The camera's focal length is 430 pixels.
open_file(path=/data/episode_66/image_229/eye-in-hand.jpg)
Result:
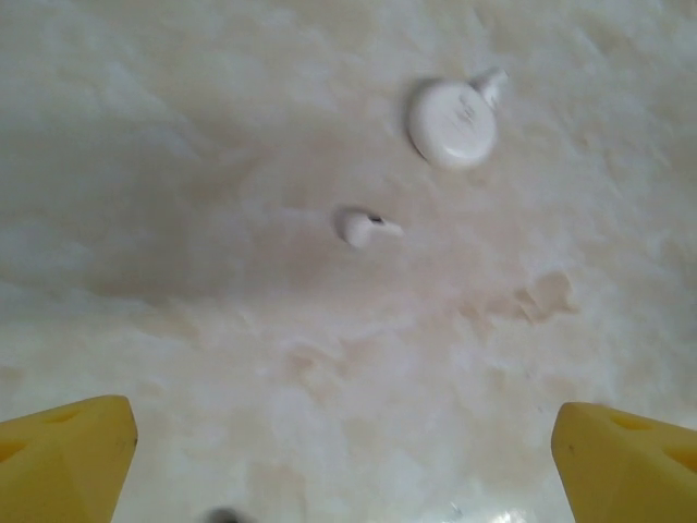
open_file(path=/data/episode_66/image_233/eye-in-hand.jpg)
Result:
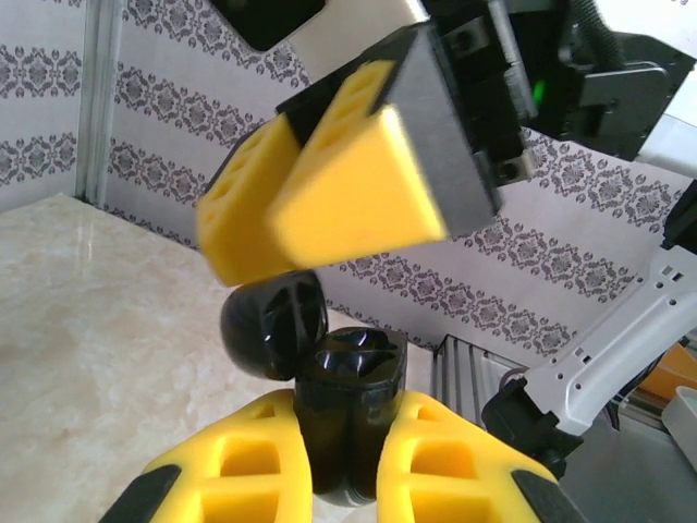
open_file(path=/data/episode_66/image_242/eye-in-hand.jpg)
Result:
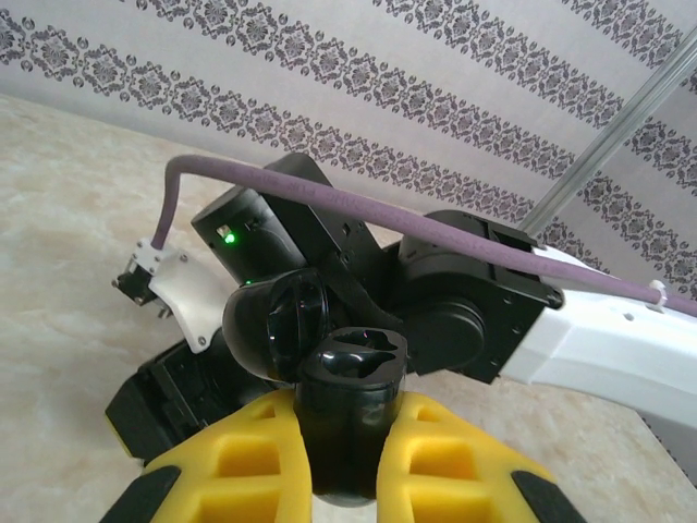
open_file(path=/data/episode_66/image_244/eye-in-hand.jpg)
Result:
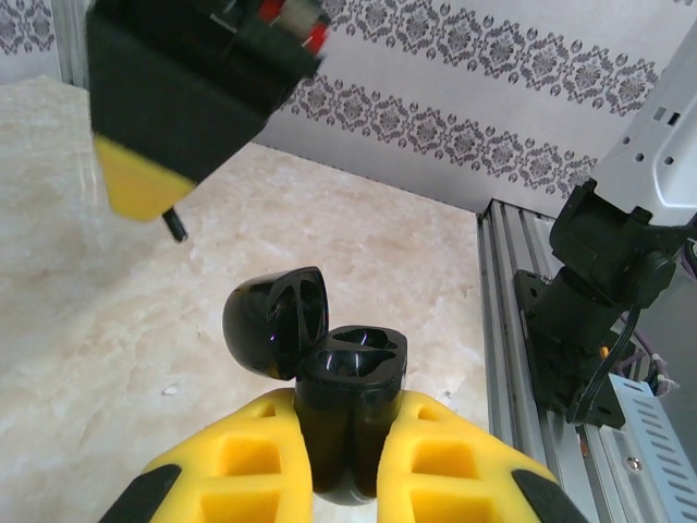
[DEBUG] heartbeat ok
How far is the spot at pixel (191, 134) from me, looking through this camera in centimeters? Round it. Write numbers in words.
fourteen centimetres
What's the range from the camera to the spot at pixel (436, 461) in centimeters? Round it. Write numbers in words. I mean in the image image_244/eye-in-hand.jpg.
seven centimetres
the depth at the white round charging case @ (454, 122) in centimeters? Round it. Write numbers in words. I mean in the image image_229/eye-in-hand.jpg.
twenty-three centimetres
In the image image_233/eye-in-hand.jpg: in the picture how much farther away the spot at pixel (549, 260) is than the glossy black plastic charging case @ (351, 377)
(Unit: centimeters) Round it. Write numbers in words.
sixty-one centimetres
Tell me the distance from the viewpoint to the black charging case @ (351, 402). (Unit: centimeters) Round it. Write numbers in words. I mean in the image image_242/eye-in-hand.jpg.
seven centimetres
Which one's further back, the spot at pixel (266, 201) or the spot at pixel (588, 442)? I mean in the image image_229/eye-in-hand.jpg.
the spot at pixel (266, 201)
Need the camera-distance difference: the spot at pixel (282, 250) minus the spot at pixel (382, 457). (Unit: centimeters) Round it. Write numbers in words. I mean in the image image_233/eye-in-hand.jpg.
three centimetres
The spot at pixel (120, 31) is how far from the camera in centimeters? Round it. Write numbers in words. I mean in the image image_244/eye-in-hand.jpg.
twelve centimetres
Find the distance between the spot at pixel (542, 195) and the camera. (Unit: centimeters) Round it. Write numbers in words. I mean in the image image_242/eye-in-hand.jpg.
one hundred one centimetres
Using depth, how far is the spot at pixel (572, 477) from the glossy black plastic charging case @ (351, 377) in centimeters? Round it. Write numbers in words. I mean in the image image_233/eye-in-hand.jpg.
sixty-four centimetres
